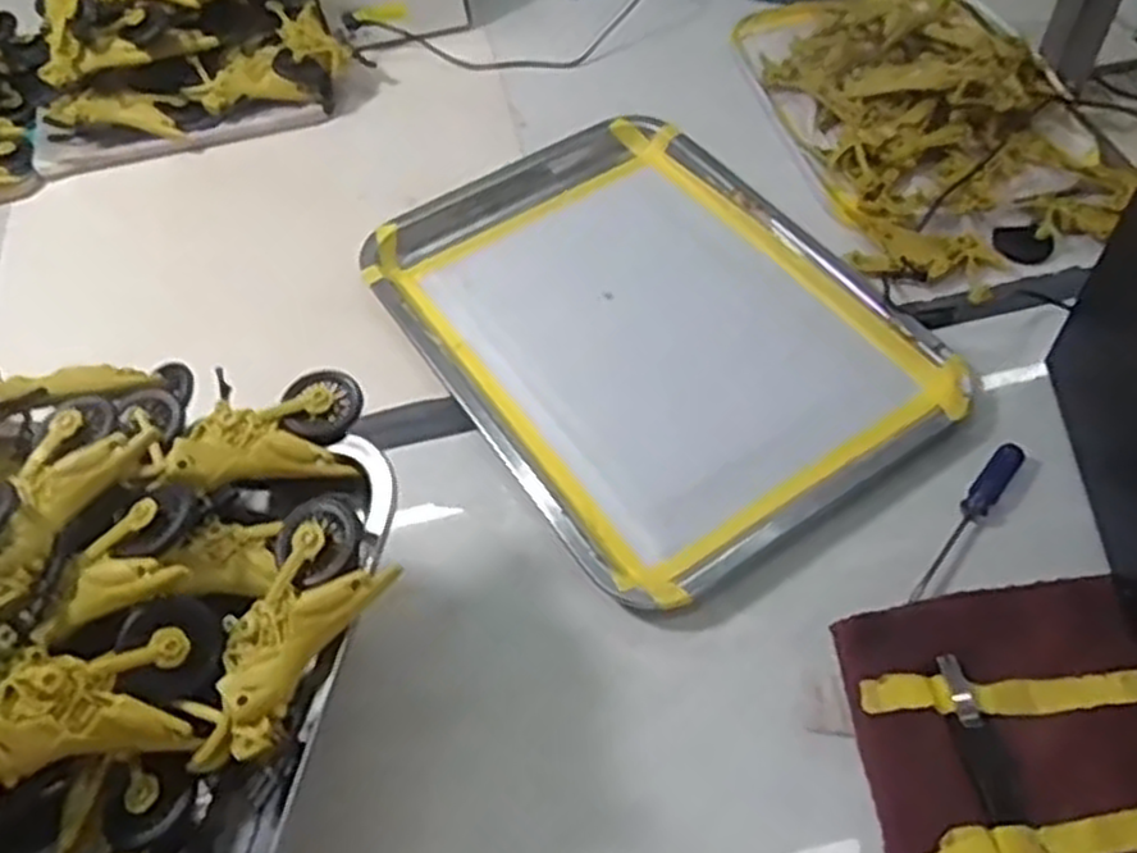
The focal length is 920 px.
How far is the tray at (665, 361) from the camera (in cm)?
60.1
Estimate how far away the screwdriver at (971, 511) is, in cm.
50.1
